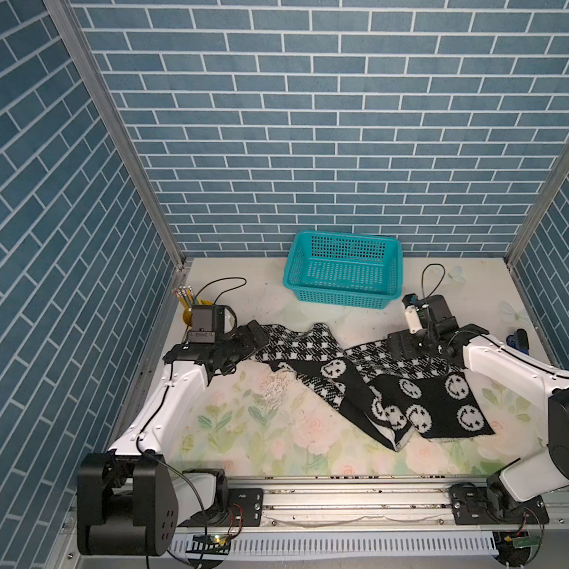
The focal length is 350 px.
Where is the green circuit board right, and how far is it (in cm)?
(536, 540), 70.6 cm
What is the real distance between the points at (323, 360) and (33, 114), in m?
0.795
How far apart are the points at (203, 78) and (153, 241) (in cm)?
52.5
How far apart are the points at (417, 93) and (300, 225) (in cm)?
51.7
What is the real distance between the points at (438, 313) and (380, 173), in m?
0.500
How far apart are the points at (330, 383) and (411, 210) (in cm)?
59.6
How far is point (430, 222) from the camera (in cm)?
115.0
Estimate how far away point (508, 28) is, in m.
0.749
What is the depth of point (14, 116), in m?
0.616
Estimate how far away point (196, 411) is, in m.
0.891
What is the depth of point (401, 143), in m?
0.945
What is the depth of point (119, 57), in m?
0.786
